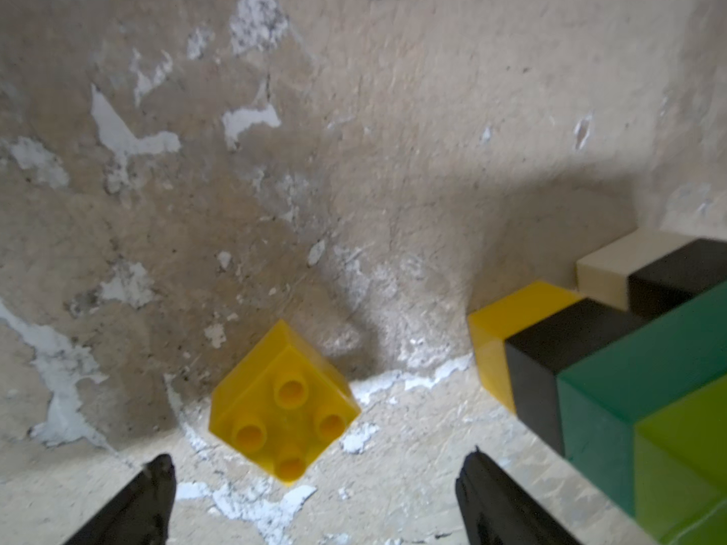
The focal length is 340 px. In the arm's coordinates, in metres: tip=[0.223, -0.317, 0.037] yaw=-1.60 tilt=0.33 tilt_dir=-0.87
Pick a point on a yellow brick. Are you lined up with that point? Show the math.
Yellow brick: at (283, 404)
Going straight down, the gripper lands at: (320, 457)
Offset right in the image ~ -0.011 m
Offset up in the image ~ 0.021 m
Image right, in the arm's axes = (cos(yaw), sin(yaw)) = (cos(-1.60), sin(-1.60)) = (-0.029, -1.000)
Image up, in the arm's axes = (-sin(yaw), cos(yaw)) = (1.000, -0.029)
Move = offset right * image right + offset up * image up = -0.011 * (-0.029, -1.000) + 0.021 * (1.000, -0.029) = (0.021, 0.010) m
New position = tip + move = (0.223, -0.317) + (0.021, 0.010) = (0.244, -0.307) m
Length of the move = sqrt(0.021**2 + 0.010**2) = 0.023 m
Lined up (within 0.02 m)? 0.023 >= 0.02, so no
